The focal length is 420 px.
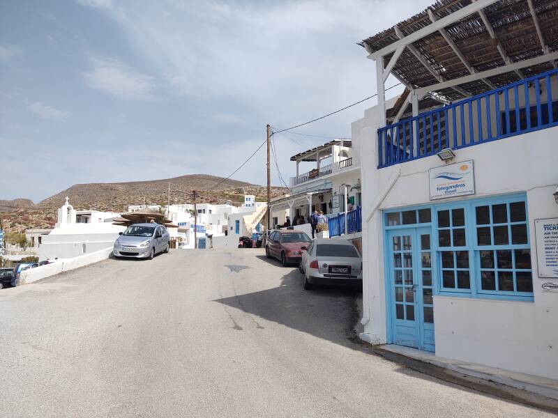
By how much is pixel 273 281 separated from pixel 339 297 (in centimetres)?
294

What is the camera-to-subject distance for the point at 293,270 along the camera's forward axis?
1681 centimetres

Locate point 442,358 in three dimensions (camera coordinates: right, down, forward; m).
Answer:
(2.81, 2.57, 7.23)

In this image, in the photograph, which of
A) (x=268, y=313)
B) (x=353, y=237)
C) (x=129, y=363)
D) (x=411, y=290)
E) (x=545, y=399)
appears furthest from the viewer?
(x=353, y=237)

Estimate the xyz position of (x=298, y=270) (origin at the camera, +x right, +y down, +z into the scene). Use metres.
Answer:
(0.76, 2.46, 16.78)

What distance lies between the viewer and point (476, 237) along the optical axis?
7090 millimetres

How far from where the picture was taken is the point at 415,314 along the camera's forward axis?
8.07 meters

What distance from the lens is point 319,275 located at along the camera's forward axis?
12562mm

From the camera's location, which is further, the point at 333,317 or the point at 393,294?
the point at 333,317

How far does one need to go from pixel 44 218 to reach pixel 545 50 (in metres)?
86.5

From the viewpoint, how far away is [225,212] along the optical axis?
69.2m

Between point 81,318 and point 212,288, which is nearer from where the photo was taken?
point 81,318

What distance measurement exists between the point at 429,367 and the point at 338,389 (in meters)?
2.16

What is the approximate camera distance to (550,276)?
6.02m

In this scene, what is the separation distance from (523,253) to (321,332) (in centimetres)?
430

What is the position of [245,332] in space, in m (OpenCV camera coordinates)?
(-0.68, 2.50, 8.51)

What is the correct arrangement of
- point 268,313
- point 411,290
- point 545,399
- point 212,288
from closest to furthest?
point 545,399, point 411,290, point 268,313, point 212,288

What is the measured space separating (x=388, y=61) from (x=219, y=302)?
7.64 metres

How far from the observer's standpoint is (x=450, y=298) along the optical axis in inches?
286

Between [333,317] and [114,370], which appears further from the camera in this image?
[333,317]

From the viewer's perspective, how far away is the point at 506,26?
9.08 meters

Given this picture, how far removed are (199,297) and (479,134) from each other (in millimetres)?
8225

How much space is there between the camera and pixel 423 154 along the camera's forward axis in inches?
322
